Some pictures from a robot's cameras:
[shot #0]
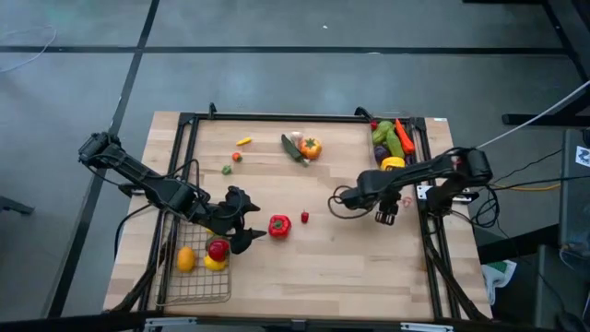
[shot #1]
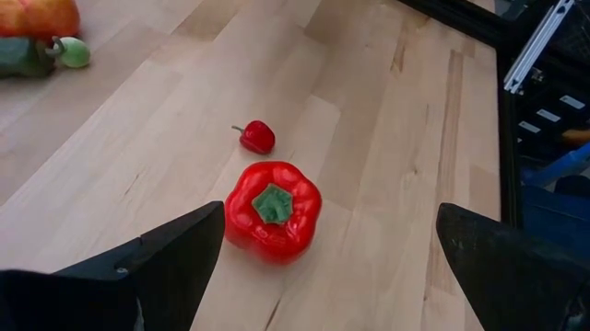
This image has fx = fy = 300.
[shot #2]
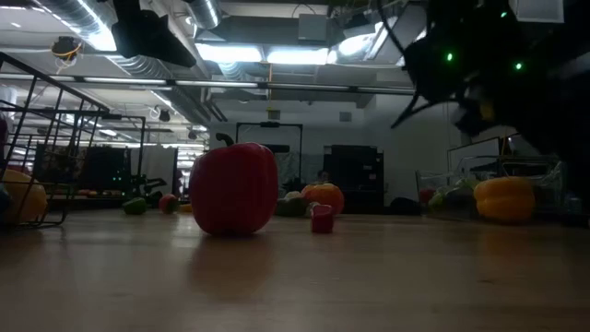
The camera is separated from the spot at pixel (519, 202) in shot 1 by 38.3 cm.
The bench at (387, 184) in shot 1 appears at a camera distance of 34.3 cm.
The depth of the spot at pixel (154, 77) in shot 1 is 33.0 cm.
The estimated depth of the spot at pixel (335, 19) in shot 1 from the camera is 46.4 cm.
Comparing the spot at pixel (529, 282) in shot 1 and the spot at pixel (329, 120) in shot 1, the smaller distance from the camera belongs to the spot at pixel (529, 282) in shot 1.
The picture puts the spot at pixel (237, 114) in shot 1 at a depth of 33.5 cm.
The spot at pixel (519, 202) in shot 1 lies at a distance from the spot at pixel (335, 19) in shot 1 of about 36.8 cm.
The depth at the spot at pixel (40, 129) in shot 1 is 27.3 cm.
